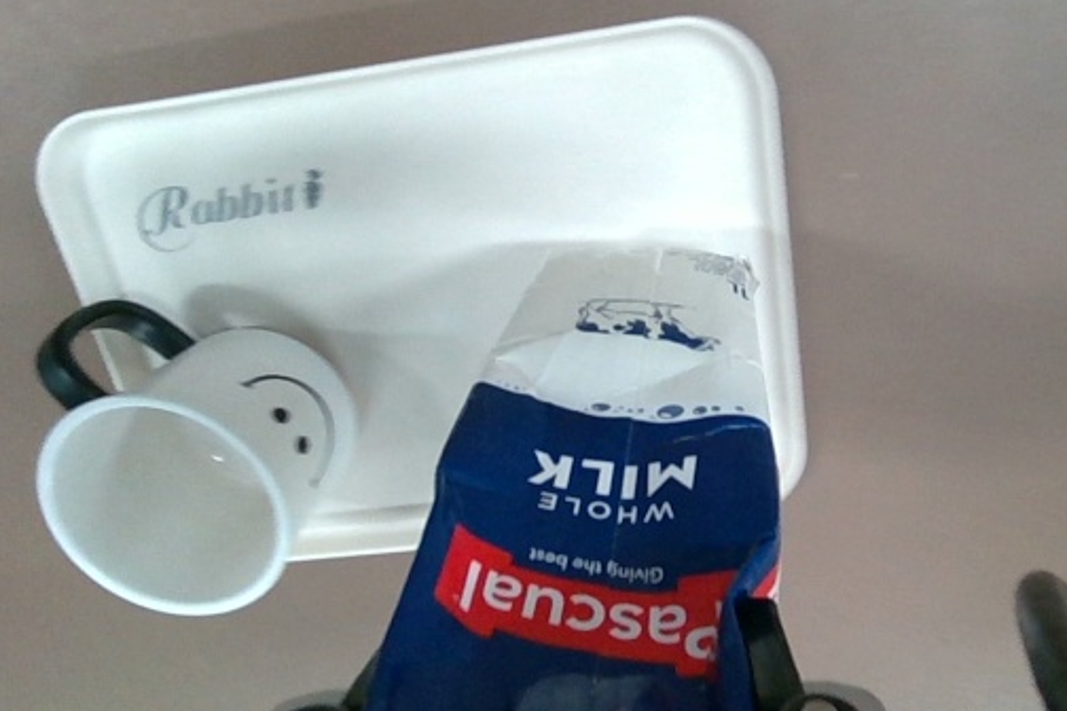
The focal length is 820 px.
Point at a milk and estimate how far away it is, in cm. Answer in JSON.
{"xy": [595, 544], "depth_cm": 14.5}
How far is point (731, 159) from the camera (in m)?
0.33
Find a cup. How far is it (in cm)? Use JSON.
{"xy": [193, 464], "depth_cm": 35.1}
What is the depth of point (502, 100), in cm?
32.4
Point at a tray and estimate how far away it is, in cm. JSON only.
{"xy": [447, 163], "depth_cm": 33.3}
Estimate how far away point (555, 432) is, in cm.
17.2
